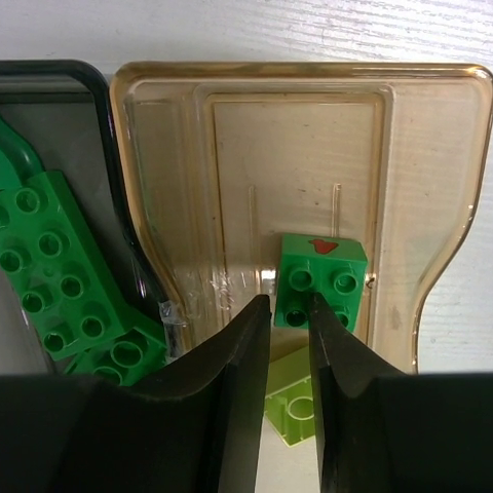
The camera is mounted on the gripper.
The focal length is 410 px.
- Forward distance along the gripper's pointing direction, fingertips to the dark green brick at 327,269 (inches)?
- 0.3 in.
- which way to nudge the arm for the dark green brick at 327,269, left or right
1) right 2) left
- 1) right
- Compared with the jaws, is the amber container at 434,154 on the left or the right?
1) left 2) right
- 2) right
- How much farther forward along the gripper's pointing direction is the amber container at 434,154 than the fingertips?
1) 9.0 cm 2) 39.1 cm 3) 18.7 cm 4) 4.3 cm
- 4) 4.3 cm
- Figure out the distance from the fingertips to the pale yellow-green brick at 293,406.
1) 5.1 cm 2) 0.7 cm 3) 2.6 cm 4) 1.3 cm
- 1) 5.1 cm
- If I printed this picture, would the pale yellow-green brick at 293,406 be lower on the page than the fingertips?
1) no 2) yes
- 2) yes
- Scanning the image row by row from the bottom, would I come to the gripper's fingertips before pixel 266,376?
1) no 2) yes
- 1) no
